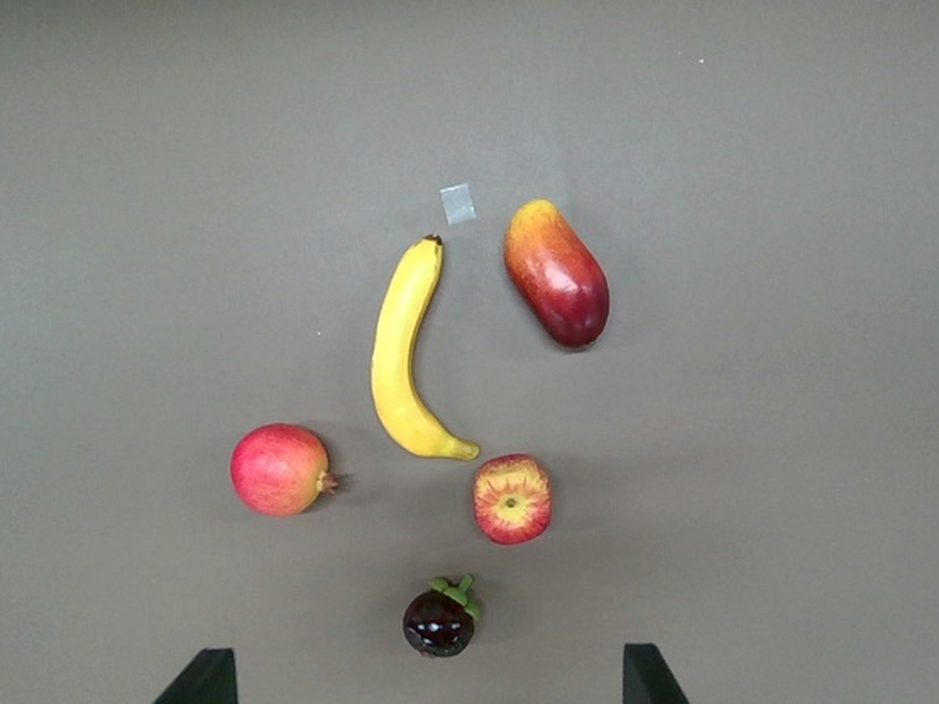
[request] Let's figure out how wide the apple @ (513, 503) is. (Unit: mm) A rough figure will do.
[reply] I'd estimate 62 mm.
